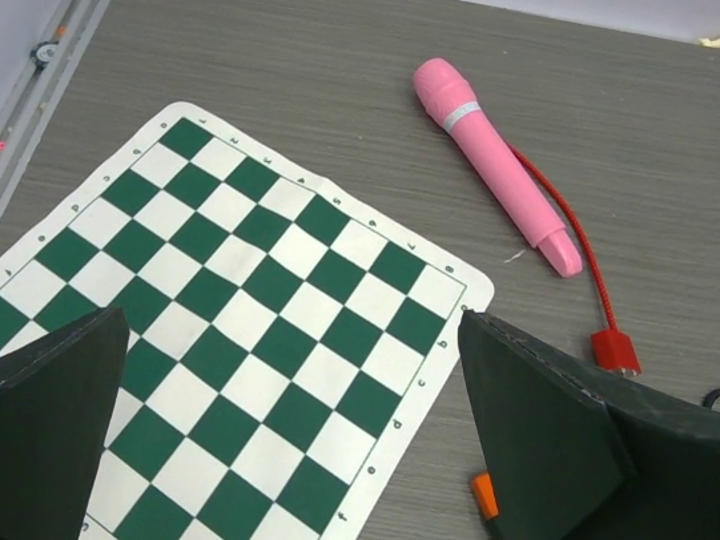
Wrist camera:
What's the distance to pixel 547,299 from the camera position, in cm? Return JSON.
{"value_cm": 49.0}
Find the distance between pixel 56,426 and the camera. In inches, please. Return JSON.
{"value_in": 4.0}
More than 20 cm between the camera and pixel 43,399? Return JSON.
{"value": false}
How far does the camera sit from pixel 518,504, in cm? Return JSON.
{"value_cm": 11.7}
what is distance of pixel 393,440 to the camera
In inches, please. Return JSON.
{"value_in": 16.2}
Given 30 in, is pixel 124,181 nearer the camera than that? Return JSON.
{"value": true}
